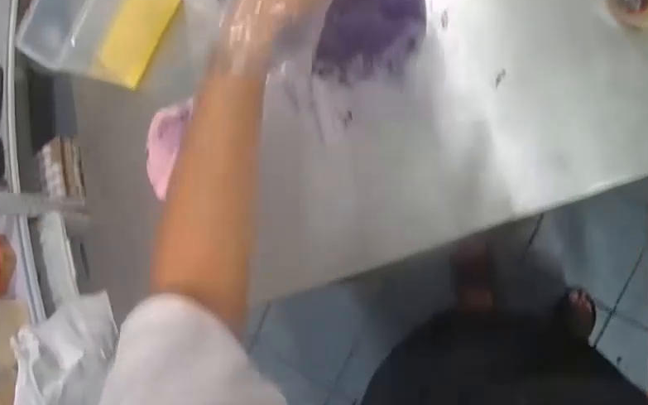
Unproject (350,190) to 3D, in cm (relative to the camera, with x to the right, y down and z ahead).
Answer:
(2.7, -1.2, 52.9)

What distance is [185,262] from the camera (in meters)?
0.332

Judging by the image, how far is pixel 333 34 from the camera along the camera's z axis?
52.2 centimetres

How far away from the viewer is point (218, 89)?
32.8 centimetres

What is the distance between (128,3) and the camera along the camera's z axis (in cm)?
65.4

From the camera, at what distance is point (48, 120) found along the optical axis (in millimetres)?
2131

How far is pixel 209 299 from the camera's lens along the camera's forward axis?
1.141ft

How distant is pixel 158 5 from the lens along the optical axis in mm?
643

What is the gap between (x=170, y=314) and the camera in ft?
0.977

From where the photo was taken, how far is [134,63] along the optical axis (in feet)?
2.095
